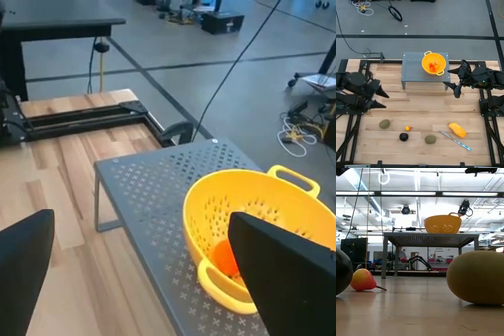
Where along the depth axis is the point at (317, 186), counting from the camera in centimeters? Just the number. 34.4
Please tell me the depth of the colander at (289, 213) as seen from the camera. In centimeters, please. Just the number. 34.8
Guess how far the point at (172, 94) is from the lens. In centimeters, please. Just the number. 289.7
When you look at this photo, can you tell me which of the two, the point at (212, 165) or the point at (63, 57), is positioned farther away from the camera that took it? point at (63, 57)
How far away does the point at (255, 113) sit from the point where this was shot in centimeters? Just the number. 283.8
